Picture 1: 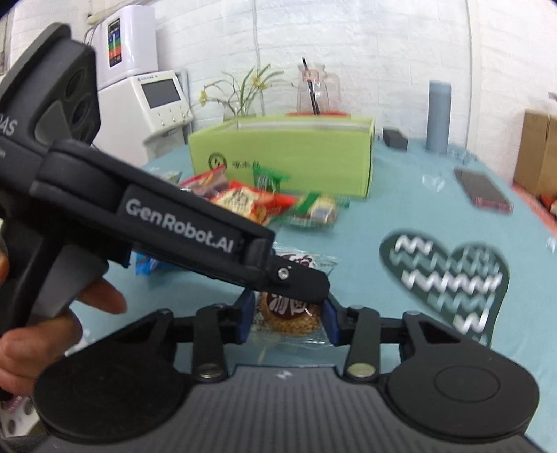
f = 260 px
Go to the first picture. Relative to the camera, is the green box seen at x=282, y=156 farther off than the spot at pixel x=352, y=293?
yep
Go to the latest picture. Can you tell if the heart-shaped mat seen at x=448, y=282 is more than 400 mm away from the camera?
nope
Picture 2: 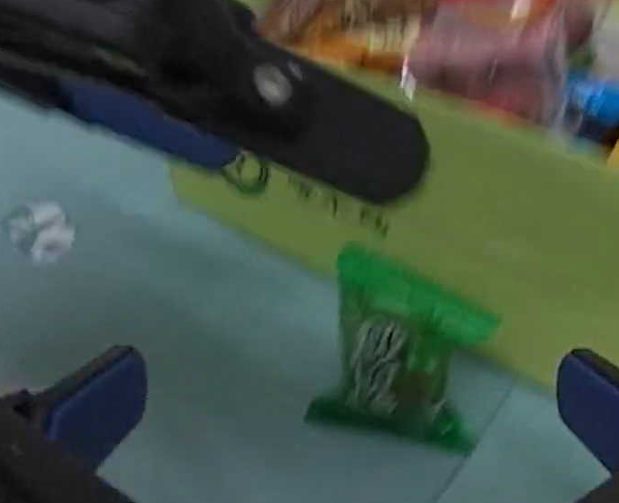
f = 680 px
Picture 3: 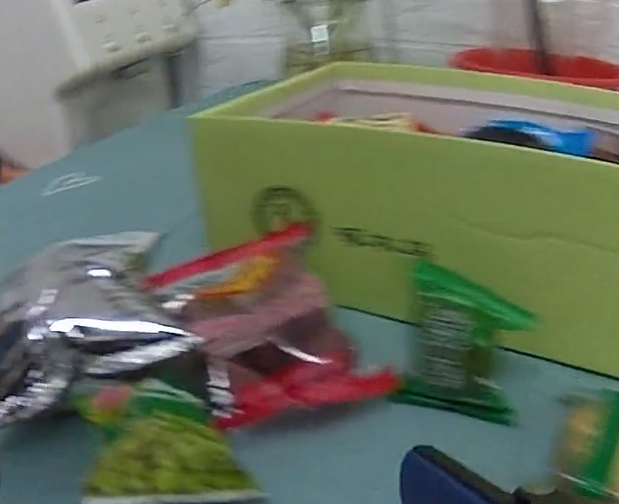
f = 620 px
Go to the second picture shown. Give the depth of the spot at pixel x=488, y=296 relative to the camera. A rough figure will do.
213 mm
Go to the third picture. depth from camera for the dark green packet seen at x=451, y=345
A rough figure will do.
226 mm
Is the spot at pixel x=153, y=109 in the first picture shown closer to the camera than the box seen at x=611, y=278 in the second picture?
nope
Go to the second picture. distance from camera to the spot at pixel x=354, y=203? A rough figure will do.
236 mm
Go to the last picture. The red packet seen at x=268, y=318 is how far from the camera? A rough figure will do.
241 mm
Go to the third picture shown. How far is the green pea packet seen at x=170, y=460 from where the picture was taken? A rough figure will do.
181 mm
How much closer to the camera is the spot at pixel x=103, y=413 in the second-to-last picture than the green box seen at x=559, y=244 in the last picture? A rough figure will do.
124 mm
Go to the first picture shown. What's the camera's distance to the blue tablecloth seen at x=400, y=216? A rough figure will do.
299 mm
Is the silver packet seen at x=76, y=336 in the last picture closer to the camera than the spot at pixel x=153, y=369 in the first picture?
nope
